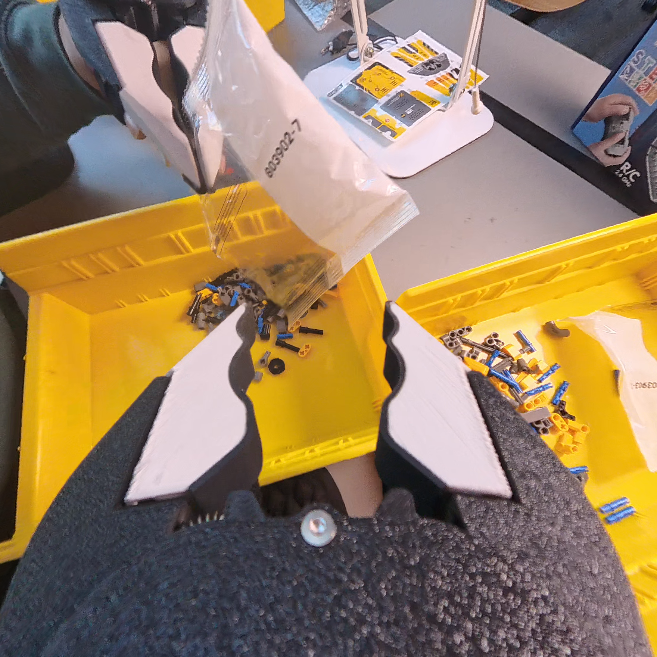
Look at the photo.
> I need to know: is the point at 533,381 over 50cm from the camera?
no
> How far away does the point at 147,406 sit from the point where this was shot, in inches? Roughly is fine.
3in
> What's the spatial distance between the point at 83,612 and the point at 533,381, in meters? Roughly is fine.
0.31m
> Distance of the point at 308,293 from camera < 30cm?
yes
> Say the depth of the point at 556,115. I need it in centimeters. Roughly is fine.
39cm
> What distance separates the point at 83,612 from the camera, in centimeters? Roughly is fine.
4cm
